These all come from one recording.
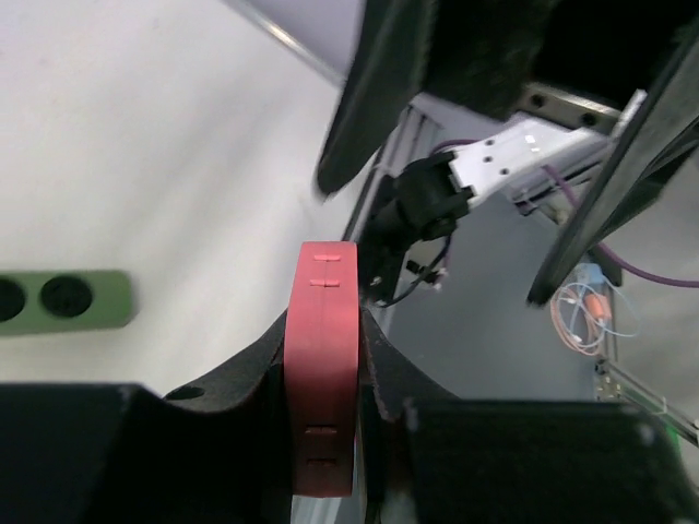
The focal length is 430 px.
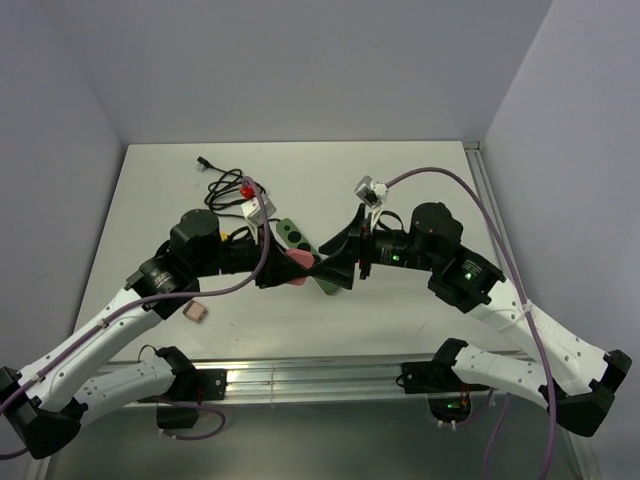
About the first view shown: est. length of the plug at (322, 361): 7 centimetres
